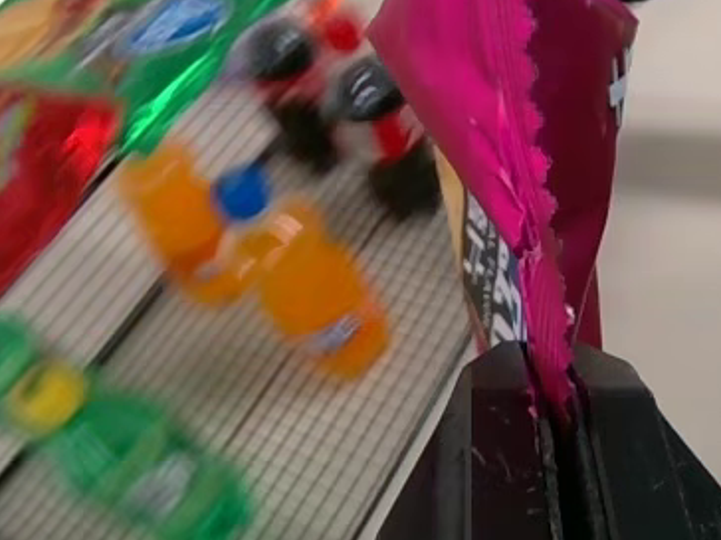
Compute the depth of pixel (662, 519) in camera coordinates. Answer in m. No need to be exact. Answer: About 0.06 metres from the camera.
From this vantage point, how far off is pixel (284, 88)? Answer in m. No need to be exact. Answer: Depth: 0.56 metres.
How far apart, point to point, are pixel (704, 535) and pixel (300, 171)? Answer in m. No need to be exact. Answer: Roughly 0.57 metres.
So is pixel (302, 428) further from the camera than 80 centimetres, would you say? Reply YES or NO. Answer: NO
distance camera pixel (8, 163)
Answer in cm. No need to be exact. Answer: 34 centimetres.
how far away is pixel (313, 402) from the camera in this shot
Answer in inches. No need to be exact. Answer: The camera is 19 inches from pixel (313, 402).
